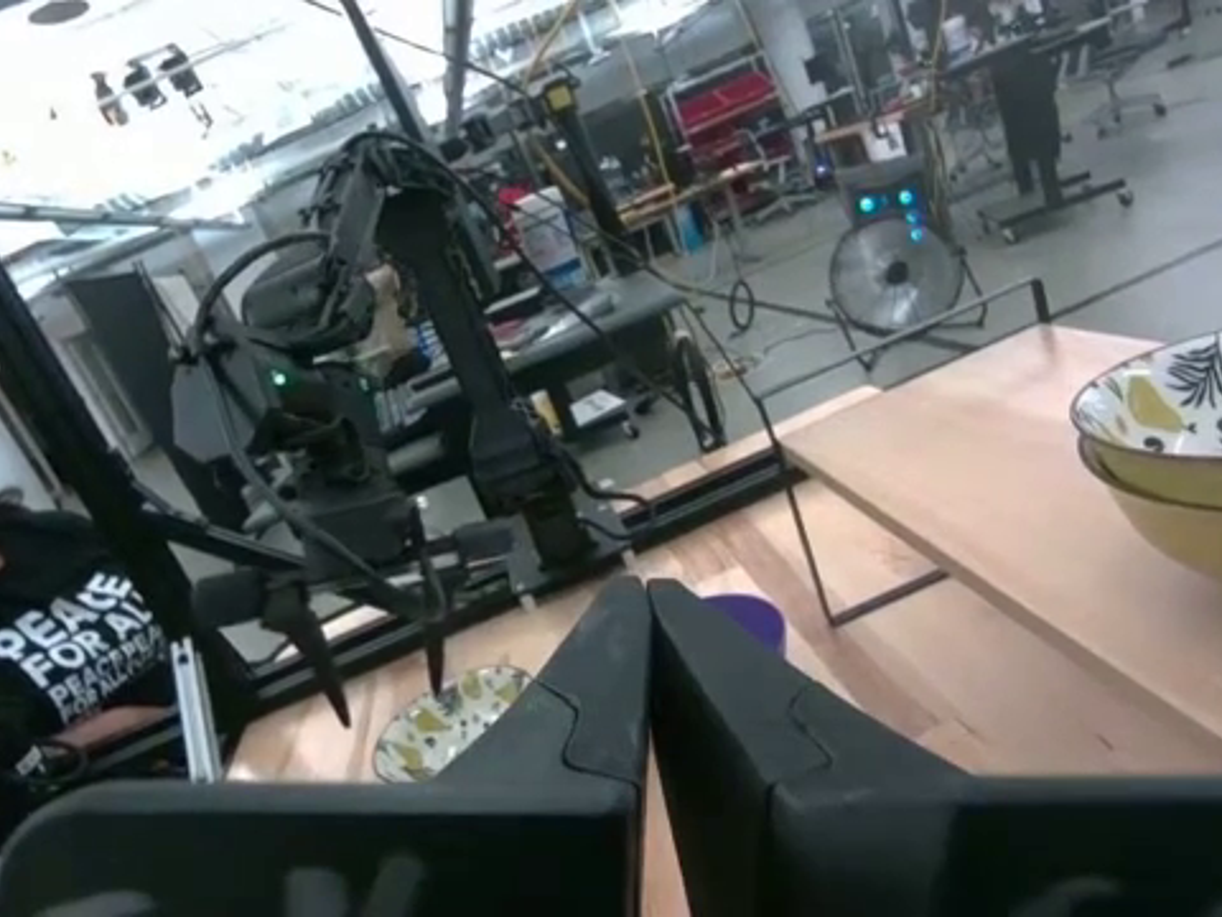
- the fan near column 897, row 263 ↔ the pear-print bowl near column 444, row 722 distance: 304 cm
- the fan near column 897, row 263 width, estimated: 47 cm
